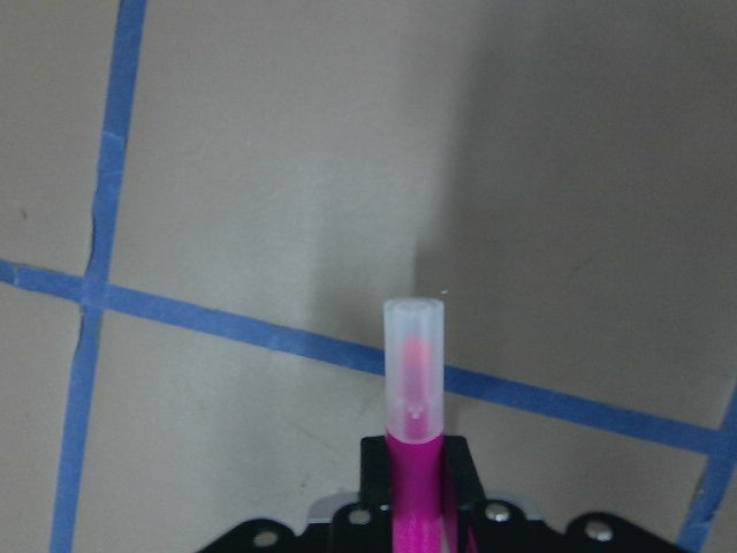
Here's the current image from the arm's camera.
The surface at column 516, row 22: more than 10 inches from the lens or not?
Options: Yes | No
No
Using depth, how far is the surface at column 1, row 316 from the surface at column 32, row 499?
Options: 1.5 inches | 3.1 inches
3.1 inches
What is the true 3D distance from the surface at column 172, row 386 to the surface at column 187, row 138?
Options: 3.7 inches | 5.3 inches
3.7 inches
